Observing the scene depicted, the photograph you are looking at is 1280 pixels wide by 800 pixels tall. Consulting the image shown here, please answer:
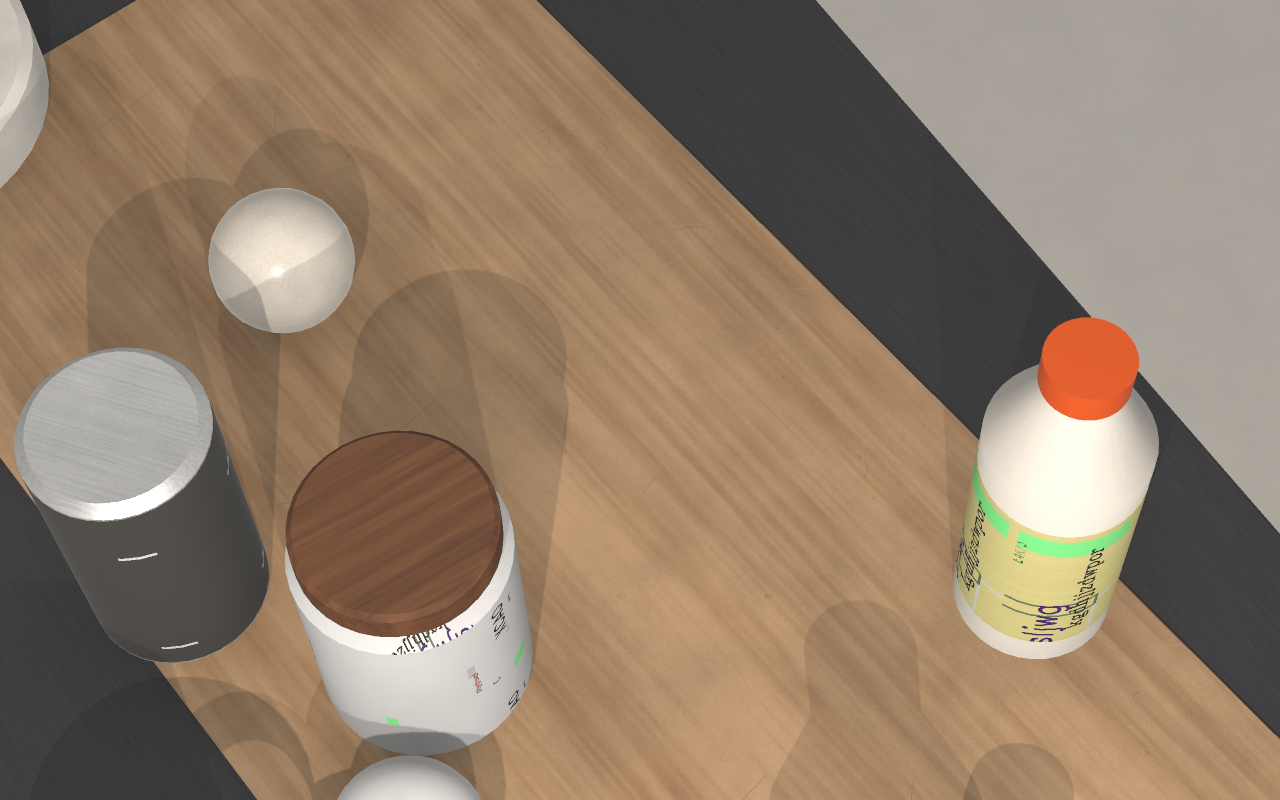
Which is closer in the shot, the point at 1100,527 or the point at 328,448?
the point at 1100,527

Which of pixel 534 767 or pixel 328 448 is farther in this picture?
pixel 328 448

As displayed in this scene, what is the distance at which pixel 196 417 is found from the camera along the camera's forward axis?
0.785 m

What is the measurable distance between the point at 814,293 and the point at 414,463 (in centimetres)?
22.7

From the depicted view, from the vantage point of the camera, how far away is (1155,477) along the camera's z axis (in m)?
0.903

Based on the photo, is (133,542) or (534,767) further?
(534,767)

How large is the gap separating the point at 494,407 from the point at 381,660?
17.3 centimetres

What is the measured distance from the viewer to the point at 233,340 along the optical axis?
0.944m

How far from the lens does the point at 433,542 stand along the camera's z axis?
76.9 centimetres

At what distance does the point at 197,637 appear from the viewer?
0.856m

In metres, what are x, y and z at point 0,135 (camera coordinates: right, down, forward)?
(-0.260, -0.107, 0.963)

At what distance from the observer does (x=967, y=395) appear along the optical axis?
0.924 meters

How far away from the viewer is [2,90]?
3.173 feet

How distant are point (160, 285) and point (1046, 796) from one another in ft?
1.325

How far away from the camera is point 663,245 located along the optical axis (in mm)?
961

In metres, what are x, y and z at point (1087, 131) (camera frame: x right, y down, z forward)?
(0.394, -0.236, 2.087)

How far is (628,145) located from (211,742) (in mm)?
303

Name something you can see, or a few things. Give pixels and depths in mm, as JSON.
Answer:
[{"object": "can", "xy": [144, 502], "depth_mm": 772}, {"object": "ball", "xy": [281, 260], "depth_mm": 901}]
